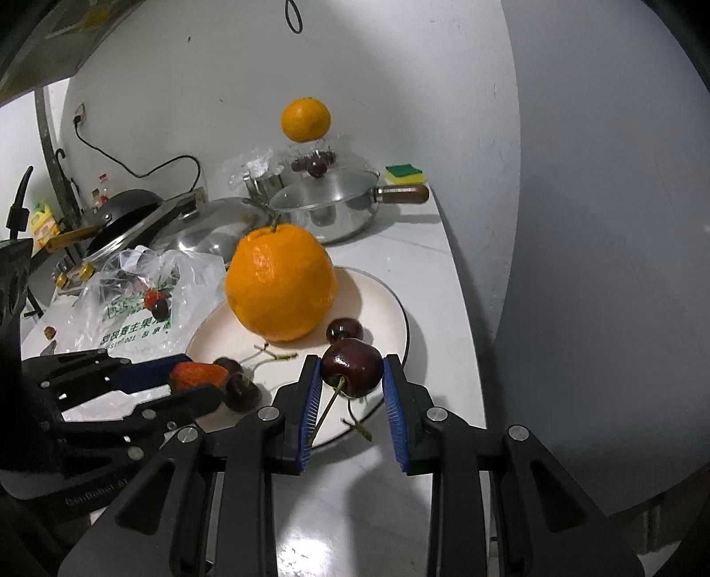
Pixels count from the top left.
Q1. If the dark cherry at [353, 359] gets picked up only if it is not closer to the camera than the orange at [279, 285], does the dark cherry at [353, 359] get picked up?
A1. no

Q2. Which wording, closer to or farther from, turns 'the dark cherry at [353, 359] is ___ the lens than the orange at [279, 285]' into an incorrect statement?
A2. farther from

